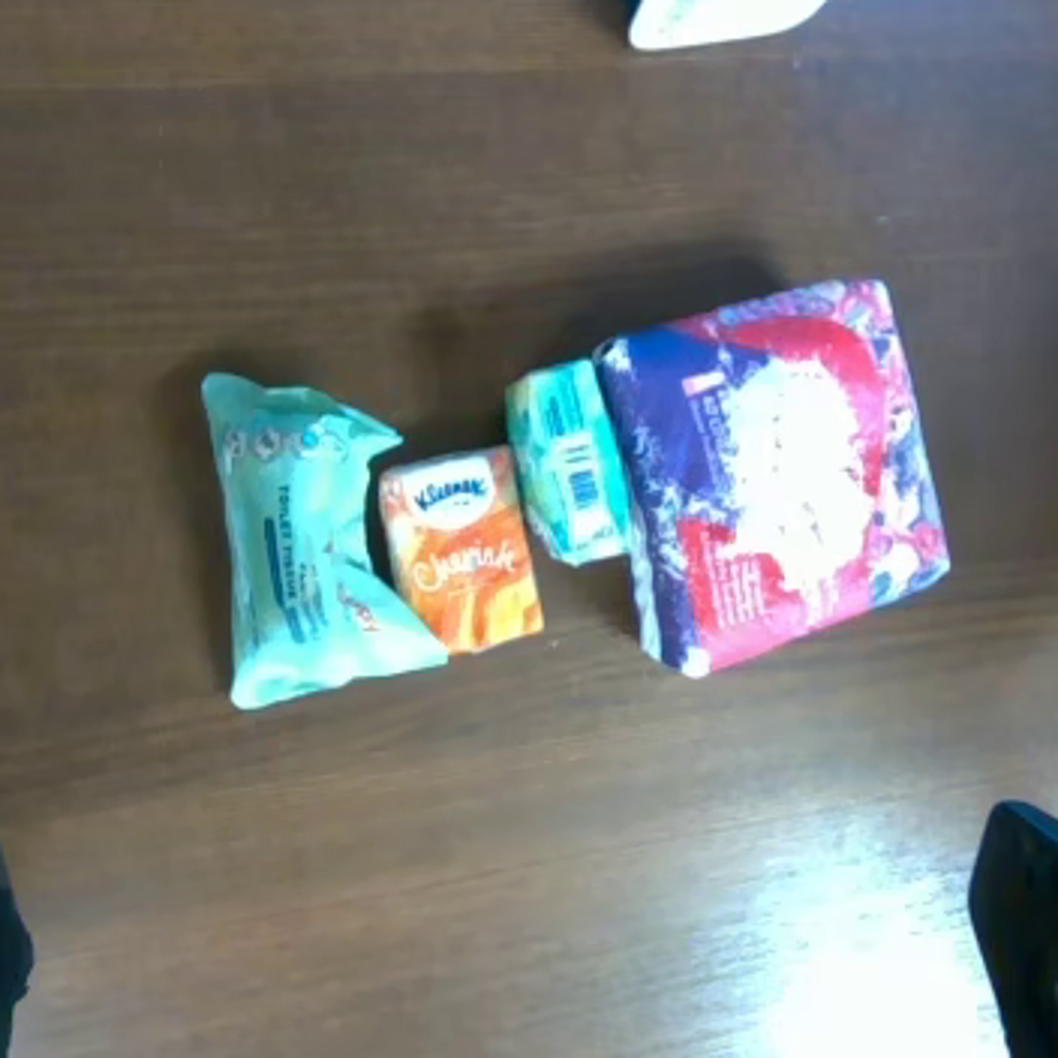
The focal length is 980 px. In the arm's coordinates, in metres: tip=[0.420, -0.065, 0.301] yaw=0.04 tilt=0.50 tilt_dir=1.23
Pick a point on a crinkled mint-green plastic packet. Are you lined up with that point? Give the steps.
Crinkled mint-green plastic packet: pixel (326, 626)
Where the gripper would land: (350, 613)
Offset right in the image: about -0.009 m
Offset up in the image: about -0.005 m
Image right, in the arm's axes = (cos(yaw), sin(yaw)) = (cos(0.04), sin(0.04)) = (0.999, 0.040)
Image up, in the arm's axes = (-sin(yaw), cos(yaw)) = (-0.040, 0.999)
Move = offset right * image right + offset up * image up = -0.009 * (0.999, 0.040) + (-0.005) * (-0.040, 0.999) = (-0.009, -0.005) m
New position = tip + move = (0.420, -0.065) + (-0.009, -0.005) = (0.411, -0.070) m
Length of the move = sqrt((-0.009)^2 + (-0.005)^2) = 0.010 m
Lined up (within 0.02 m)? 0.010 < 0.02, so yes
